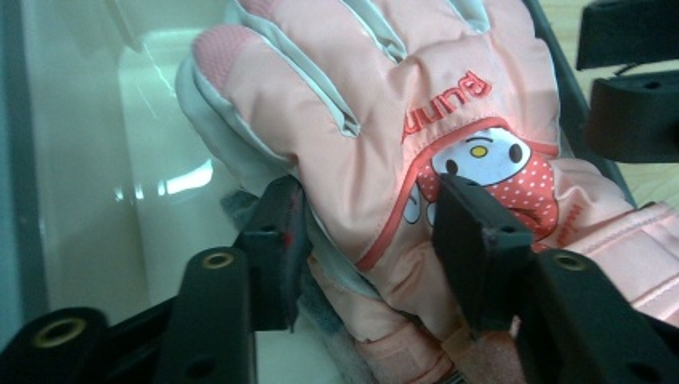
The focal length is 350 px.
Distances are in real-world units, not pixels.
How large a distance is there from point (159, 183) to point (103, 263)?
0.189ft

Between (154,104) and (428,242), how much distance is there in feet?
0.52

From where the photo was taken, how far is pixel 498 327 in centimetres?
7.3

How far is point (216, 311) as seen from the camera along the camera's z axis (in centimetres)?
5.4

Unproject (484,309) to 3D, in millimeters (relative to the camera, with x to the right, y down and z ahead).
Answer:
(30, 24, 71)

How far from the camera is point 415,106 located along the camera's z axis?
10.2 cm

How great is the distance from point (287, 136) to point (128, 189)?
112mm

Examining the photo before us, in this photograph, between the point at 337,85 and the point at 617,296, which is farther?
the point at 337,85

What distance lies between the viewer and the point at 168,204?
167 mm

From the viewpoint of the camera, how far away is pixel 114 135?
0.511 ft

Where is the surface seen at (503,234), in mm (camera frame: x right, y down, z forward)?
(31, 8, 66)

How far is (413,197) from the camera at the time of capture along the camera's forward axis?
9.3cm

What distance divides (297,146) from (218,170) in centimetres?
10.6

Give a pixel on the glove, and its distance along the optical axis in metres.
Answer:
(385, 103), 0.098 metres

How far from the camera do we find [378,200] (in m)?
0.10

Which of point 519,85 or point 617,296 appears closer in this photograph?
point 617,296

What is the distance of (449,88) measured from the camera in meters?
0.10

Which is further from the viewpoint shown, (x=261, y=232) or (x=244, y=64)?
(x=244, y=64)
